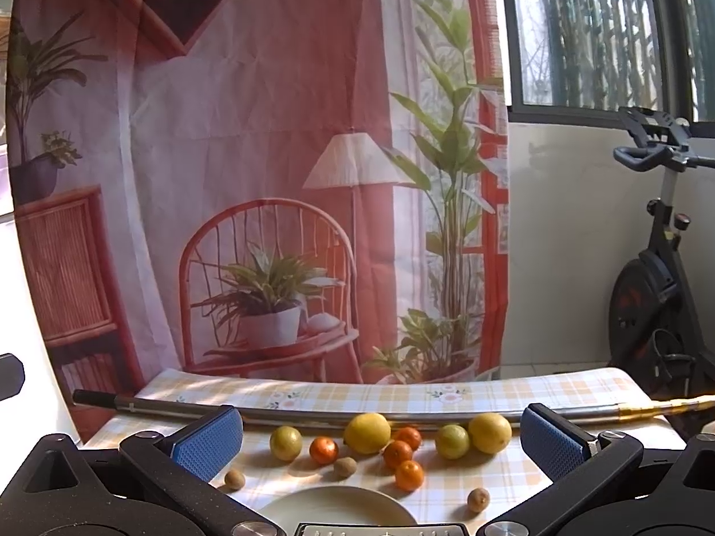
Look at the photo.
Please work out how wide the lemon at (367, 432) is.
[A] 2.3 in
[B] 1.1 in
[A] 2.3 in
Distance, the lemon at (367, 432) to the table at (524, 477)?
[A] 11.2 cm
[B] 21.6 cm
[B] 21.6 cm
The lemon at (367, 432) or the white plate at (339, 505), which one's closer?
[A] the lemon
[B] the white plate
[B] the white plate
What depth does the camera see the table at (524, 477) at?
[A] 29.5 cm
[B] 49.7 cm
[B] 49.7 cm
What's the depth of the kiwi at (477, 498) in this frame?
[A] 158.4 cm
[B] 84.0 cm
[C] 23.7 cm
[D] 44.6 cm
[D] 44.6 cm
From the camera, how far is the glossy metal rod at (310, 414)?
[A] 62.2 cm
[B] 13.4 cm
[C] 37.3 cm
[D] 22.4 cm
[A] 62.2 cm
